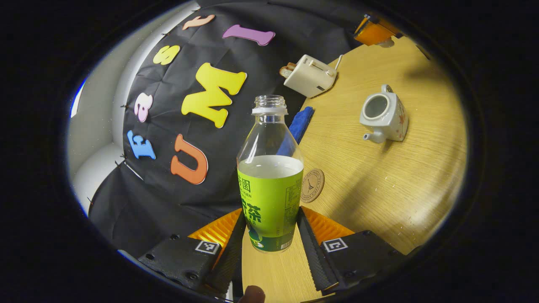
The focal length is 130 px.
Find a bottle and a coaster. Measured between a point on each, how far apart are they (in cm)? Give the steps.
Bottle: at (270, 158), depth ≈ 9.9 cm
Coaster: at (313, 179), depth ≈ 27.6 cm
Gap across the image ≈ 11.1 cm
Depth gap = 27.6 - 9.9 = 17.7 cm
Distance = √(gap across the image² + depth gap²) = √(11.1² + 17.7²) = 20.9 cm
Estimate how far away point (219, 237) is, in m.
0.081
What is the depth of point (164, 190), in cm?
71.0
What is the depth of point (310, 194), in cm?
25.7
